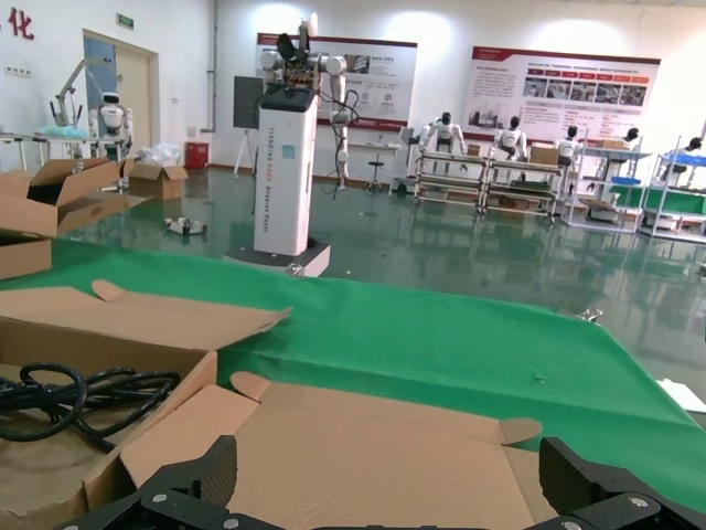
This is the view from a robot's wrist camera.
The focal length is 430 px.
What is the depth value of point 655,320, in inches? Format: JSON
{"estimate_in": 122.9}
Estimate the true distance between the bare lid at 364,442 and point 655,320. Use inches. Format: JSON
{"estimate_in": 138.4}
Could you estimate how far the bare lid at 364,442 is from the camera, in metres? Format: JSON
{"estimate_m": 0.377}
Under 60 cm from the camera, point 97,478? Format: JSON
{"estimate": true}
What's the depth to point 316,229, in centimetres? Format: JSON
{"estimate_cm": 452.3}
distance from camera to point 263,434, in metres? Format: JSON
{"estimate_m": 0.370}
